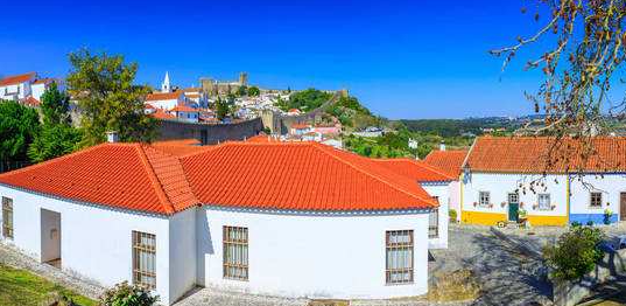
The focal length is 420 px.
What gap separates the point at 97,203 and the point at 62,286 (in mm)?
2823

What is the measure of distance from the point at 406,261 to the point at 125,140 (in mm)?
22000

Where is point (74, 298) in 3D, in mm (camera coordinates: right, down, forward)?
(-6764, 4111, 11910)

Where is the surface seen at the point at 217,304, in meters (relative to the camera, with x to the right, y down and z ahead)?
(-2.82, 4.46, 12.36)

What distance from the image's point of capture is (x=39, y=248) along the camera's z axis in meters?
15.4

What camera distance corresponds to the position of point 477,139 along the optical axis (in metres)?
27.9

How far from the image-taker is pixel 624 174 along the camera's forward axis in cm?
2379

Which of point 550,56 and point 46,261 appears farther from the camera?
point 46,261

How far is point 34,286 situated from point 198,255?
459 centimetres

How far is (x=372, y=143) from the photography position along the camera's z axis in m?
74.3

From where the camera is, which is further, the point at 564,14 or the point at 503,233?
the point at 503,233

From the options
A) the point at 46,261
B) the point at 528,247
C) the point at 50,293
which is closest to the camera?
the point at 50,293

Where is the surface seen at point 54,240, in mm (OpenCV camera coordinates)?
(-9729, 3269, 15832)

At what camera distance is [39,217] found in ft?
50.5

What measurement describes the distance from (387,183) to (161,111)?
2417 inches

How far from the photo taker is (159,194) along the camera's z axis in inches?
502

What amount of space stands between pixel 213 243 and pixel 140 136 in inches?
713

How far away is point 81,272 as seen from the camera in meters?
14.0

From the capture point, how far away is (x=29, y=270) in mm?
14472

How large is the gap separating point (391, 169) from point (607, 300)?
954cm

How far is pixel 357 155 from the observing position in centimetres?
1833

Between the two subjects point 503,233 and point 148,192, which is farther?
point 503,233

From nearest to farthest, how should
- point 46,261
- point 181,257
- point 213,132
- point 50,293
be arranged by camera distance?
point 50,293
point 181,257
point 46,261
point 213,132
